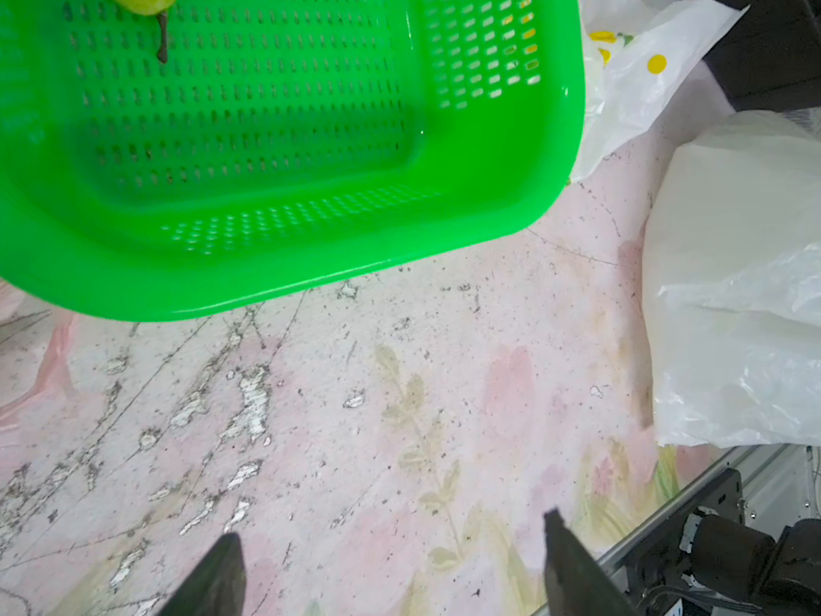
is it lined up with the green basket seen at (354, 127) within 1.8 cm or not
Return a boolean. False
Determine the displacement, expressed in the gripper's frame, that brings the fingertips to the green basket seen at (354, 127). Left: 2.4 cm; up: 3.1 cm; forward: 23.4 cm
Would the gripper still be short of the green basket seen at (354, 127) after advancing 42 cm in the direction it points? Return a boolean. False
